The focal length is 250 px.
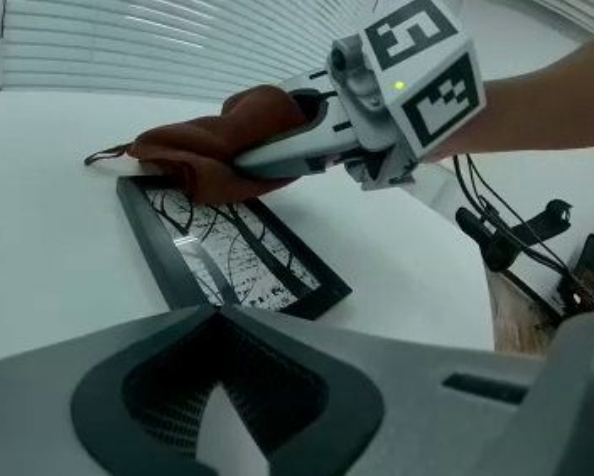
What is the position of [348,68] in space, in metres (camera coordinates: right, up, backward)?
(0.045, 0.123, -0.169)

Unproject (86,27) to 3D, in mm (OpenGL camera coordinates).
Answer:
(-308, 321, -216)

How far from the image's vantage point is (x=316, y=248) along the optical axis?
24.8cm

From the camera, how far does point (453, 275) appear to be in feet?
1.124

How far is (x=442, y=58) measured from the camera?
4.96 inches

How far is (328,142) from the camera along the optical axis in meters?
0.180

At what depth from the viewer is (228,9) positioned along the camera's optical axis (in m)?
0.378

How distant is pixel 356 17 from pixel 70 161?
3.169 feet

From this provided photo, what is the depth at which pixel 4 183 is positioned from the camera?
0.348 ft

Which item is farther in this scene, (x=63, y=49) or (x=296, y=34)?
(x=296, y=34)

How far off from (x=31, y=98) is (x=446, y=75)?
0.453 m

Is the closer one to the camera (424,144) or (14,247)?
(14,247)

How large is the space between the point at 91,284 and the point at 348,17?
0.974 meters

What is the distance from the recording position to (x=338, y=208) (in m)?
0.329

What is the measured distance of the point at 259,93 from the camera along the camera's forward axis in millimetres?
191

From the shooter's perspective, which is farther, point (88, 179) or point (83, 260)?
point (88, 179)

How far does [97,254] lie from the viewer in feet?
0.416

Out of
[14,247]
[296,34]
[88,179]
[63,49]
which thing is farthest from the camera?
[296,34]

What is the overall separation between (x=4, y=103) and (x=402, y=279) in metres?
0.520

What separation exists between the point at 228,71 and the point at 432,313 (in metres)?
0.585

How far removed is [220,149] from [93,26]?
0.354 metres

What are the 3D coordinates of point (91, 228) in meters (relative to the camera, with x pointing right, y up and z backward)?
(-0.135, 0.001, -0.135)

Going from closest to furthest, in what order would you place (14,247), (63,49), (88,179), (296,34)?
(14,247) < (88,179) < (63,49) < (296,34)
